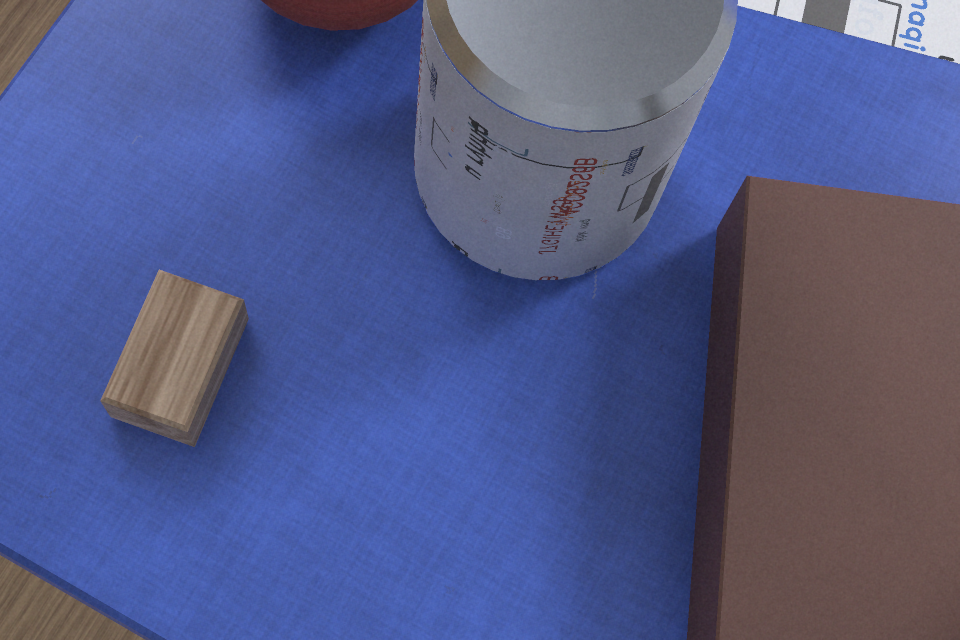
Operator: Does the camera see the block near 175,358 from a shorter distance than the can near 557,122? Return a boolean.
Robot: False
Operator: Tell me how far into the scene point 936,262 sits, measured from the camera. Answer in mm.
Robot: 419 millimetres
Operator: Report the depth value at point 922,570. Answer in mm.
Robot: 392 millimetres
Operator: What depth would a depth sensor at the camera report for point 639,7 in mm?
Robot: 359 millimetres
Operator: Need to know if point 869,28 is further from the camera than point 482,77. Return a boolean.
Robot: True
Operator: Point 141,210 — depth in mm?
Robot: 452 millimetres
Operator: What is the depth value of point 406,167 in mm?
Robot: 462 millimetres
